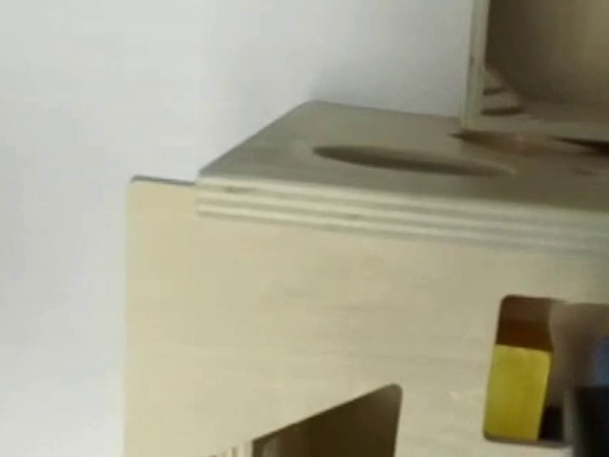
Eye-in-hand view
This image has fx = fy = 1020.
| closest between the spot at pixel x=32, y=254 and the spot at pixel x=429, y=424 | spot at pixel x=429, y=424 |
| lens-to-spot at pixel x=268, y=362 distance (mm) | 228 |
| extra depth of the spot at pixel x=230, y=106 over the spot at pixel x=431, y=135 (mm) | 61 |
